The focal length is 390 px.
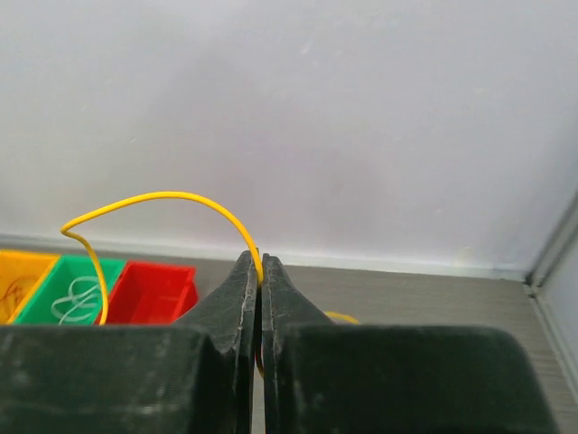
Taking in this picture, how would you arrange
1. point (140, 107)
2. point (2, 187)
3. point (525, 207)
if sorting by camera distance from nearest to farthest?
point (140, 107) → point (525, 207) → point (2, 187)

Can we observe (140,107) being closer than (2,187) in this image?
Yes

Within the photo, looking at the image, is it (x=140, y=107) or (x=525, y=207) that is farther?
(x=525, y=207)

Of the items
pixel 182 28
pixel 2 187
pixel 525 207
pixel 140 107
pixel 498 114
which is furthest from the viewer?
pixel 2 187

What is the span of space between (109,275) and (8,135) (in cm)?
30.2

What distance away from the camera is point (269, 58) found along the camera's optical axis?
0.529m

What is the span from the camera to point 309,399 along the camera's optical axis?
0.032m

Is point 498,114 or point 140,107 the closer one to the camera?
point 498,114

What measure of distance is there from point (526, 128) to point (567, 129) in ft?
0.172

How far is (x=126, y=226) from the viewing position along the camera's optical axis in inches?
29.94

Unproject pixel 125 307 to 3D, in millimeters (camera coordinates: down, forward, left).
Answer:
(147, 615, 266)

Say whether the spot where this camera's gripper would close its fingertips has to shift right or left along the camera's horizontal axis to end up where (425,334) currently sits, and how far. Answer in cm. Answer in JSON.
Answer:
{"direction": "right", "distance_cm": 2.4}

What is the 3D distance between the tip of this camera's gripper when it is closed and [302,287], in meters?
0.559

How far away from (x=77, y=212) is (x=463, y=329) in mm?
839

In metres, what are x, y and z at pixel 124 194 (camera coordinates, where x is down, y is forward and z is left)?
(-0.041, 0.707, 0.307)

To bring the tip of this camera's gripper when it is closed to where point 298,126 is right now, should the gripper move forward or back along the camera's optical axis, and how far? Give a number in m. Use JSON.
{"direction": "forward", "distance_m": 0.441}

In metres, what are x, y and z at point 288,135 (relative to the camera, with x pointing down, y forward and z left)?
(-0.125, 0.601, 0.002)

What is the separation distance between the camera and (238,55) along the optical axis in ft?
1.740

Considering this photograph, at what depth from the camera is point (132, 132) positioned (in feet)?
2.036

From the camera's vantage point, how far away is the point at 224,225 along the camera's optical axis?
0.734 metres

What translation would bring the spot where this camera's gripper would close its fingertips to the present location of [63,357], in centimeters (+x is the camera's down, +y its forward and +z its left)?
(-0.5, -11.7, 0.7)

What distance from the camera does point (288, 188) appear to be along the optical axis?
66.5 cm

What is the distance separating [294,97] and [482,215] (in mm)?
370

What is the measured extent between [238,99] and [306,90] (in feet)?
0.326

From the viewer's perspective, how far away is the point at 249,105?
22.63 inches

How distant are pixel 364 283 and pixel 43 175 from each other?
24.46 inches

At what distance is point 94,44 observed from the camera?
21.08 inches
